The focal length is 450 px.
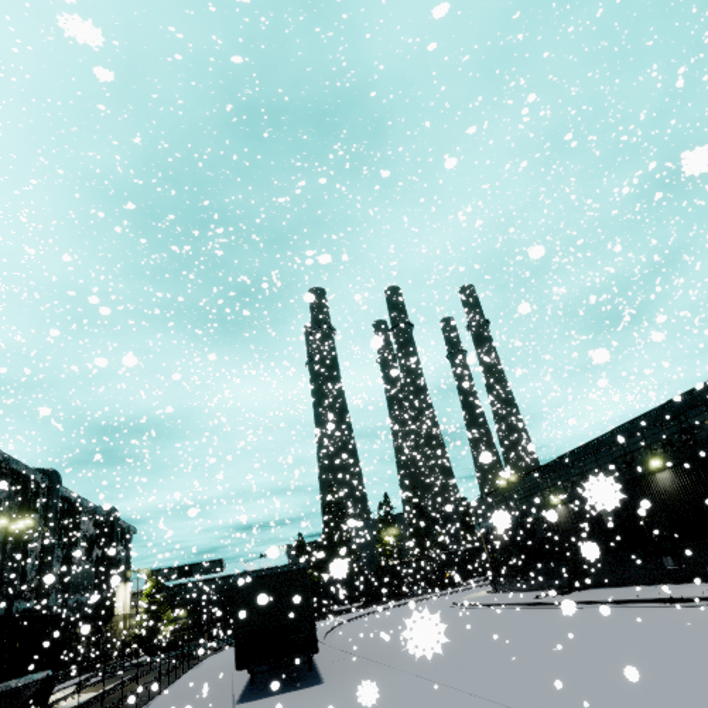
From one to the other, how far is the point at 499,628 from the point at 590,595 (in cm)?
655

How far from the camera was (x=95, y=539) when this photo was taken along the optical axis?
51088mm

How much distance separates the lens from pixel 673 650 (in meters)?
10.6

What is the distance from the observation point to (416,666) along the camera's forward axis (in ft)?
50.1

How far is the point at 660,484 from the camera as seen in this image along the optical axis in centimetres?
2126

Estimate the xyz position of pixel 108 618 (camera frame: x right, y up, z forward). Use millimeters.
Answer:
(-26273, -28624, 48500)

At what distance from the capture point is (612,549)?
80.2 feet

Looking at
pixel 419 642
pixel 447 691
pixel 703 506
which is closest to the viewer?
pixel 419 642

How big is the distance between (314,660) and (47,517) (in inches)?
1149

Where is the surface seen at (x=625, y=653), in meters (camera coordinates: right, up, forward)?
(7.31, -8.07, 11.32)

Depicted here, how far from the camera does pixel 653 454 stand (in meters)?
21.8

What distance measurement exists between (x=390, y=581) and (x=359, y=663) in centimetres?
5393

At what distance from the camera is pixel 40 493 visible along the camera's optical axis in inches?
1565

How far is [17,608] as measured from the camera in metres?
33.5

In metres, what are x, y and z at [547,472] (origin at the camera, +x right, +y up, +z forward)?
(13.41, -8.26, 30.02)

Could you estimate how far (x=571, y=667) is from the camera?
1104 cm

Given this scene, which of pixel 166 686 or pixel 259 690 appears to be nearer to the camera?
pixel 259 690

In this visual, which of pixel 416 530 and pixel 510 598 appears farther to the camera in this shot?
pixel 416 530

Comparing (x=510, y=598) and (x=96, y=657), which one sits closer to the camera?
(x=510, y=598)

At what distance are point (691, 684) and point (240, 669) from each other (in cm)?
1235

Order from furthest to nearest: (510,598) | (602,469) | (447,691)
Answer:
(510,598), (602,469), (447,691)

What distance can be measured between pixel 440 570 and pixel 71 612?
44.3 meters

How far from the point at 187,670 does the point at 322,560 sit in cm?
4538
